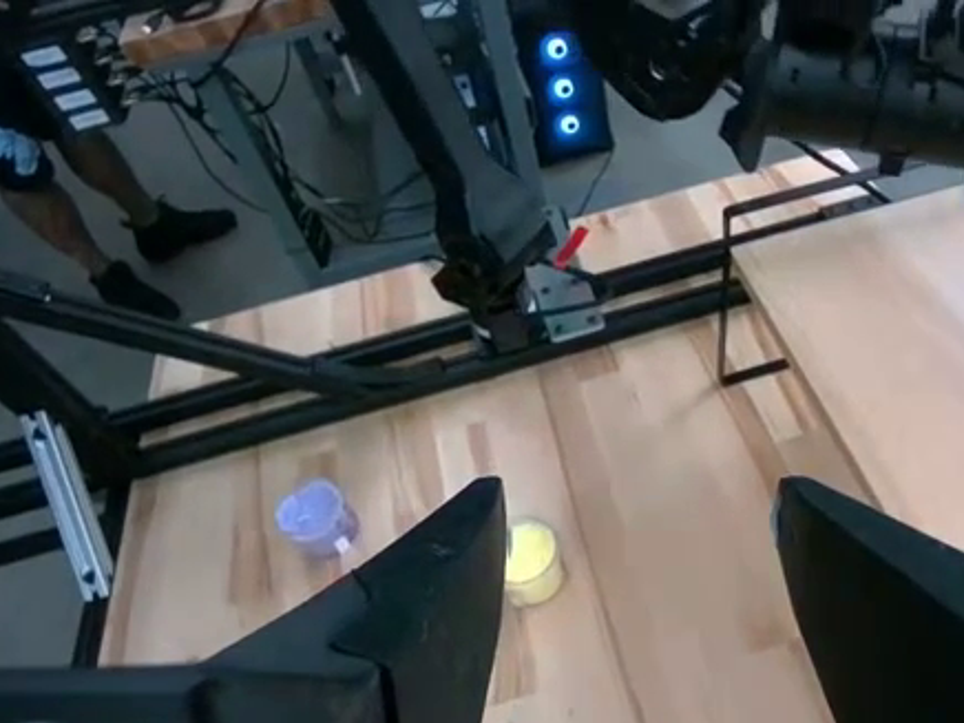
Identify whether the end effector should move up or down in the wrist image to point at the yellow candle located at <531, 560>. Reply in plain English.
That's a move down.
What distance along the pointing axis separates the jaws from the yellow candle located at <531, 560>? Reply in plain English.
32.6 centimetres from the fingertips.
how far left or right do the fingers have to go to be in line with the yellow candle located at <531, 560>
Reply in plain English.
Maybe 5.0 centimetres left.
